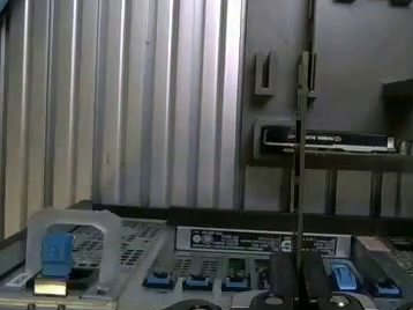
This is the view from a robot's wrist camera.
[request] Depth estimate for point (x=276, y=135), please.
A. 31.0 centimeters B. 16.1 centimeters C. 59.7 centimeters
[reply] A. 31.0 centimeters
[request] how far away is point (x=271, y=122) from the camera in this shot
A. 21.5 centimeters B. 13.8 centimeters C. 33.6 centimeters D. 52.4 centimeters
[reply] C. 33.6 centimeters
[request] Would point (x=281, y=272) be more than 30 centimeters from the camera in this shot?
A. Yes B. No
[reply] B. No
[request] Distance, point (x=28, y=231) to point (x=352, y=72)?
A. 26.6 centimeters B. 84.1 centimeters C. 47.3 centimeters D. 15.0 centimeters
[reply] A. 26.6 centimeters
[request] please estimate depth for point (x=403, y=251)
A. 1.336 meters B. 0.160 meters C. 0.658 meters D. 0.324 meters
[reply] D. 0.324 meters
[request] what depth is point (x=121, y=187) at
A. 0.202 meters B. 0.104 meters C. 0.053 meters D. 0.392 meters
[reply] D. 0.392 meters
